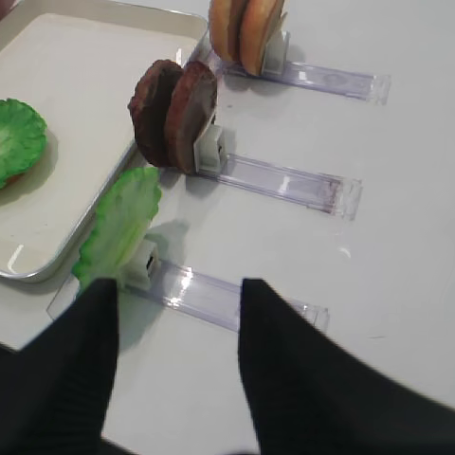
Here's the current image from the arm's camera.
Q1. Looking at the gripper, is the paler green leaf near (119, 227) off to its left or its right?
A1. left

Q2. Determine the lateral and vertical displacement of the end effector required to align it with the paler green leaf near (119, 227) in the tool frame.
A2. left: 3.6 cm / down: 4.9 cm

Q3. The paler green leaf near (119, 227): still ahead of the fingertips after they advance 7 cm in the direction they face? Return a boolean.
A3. true

